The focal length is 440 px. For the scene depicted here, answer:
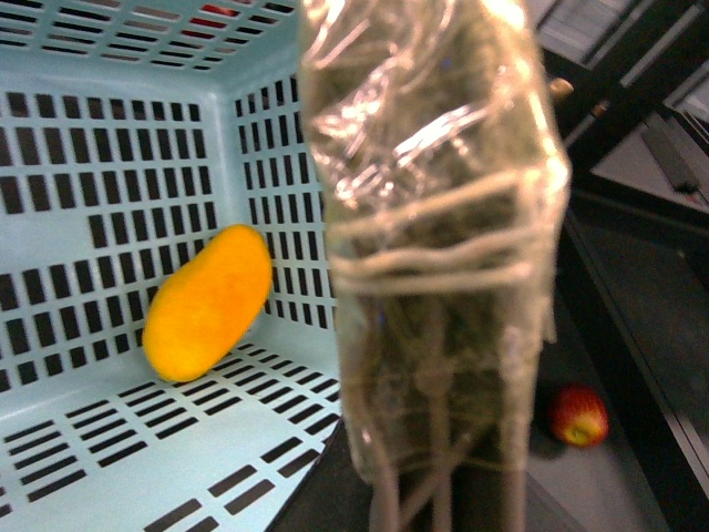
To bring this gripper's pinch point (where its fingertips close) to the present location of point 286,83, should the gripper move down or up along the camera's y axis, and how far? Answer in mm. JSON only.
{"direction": "up", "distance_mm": 142}

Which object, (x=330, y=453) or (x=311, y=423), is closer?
(x=330, y=453)

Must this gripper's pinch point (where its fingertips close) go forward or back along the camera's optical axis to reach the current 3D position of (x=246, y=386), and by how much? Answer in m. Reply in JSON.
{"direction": "forward", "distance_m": 0.192}

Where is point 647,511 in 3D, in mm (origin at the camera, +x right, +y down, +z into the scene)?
(435, 355, 650)

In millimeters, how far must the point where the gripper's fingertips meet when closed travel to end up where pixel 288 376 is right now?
219

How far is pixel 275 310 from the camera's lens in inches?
13.66

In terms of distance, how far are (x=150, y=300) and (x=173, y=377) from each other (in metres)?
0.06

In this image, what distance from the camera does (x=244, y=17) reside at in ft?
0.81

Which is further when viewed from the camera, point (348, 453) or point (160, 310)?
point (160, 310)

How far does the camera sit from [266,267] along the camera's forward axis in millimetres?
320

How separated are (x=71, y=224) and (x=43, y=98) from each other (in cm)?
7.4

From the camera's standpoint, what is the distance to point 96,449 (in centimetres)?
24.3

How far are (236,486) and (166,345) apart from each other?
100mm

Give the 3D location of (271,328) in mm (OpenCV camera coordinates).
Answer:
(-65, 45, 350)

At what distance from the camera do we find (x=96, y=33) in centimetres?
23.1

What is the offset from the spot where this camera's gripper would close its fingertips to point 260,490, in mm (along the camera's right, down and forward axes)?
(-56, 87, 111)

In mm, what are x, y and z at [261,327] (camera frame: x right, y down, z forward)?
(-74, 45, 356)

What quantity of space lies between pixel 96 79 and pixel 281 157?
0.12 m

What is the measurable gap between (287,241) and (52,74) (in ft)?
0.56

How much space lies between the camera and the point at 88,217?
274 mm

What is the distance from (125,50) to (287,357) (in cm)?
22.4

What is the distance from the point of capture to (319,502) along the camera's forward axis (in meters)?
0.06

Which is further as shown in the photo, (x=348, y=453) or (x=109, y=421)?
(x=109, y=421)

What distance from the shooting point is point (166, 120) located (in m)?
0.30

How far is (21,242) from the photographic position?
0.26 meters
